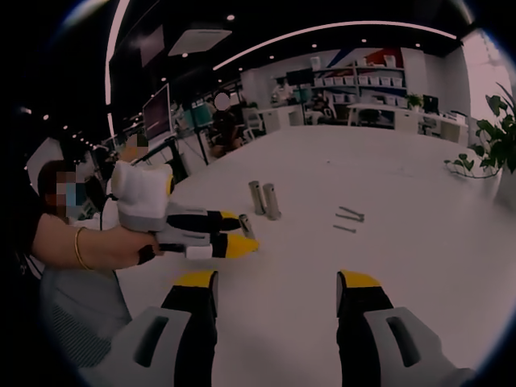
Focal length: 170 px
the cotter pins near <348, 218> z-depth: 27.1 centimetres
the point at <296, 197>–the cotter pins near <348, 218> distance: 12.3 centimetres
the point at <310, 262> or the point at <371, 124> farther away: The point at <371, 124>
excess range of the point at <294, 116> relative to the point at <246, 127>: 119.2 centimetres
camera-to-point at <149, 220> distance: 14.7 centimetres
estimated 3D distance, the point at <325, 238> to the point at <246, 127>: 254.1 centimetres
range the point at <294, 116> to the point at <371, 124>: 181.4 centimetres
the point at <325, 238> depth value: 24.6 centimetres
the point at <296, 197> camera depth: 35.8 centimetres
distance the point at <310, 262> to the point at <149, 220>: 20.5 centimetres
